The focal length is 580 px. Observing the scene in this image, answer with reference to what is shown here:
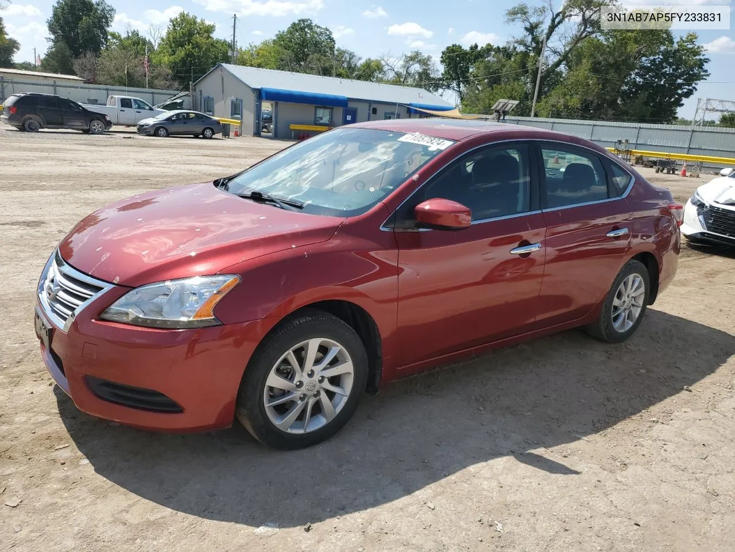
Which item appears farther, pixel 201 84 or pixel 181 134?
pixel 201 84

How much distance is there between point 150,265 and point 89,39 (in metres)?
84.9

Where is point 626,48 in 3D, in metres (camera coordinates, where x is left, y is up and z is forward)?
(-23.64, 20.76, 53.47)

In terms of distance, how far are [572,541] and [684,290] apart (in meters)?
5.38

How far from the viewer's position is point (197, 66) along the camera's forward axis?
65125 mm

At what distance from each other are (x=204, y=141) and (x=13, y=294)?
25426 mm

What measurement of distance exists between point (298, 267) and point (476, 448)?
147 cm

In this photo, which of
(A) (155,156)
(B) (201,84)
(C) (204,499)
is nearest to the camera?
(C) (204,499)

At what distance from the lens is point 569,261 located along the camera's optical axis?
4.27 meters

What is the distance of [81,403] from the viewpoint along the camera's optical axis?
2.80 meters

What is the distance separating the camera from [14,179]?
1129cm

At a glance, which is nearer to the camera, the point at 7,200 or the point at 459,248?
the point at 459,248

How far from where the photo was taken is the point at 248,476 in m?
2.89

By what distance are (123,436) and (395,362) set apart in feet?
5.09

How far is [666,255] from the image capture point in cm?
519

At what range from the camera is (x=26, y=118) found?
24172 mm

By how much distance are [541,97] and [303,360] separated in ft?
219

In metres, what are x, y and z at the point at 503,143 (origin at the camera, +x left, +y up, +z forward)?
(-0.93, 0.91, 4.00)

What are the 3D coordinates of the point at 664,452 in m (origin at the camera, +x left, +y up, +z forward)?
(-1.75, -1.04, 3.46)

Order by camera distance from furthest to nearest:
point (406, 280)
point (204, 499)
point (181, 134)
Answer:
point (181, 134) → point (406, 280) → point (204, 499)

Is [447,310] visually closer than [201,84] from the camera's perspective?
Yes

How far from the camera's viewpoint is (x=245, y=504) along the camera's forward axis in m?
2.70

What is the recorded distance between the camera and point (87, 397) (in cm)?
277
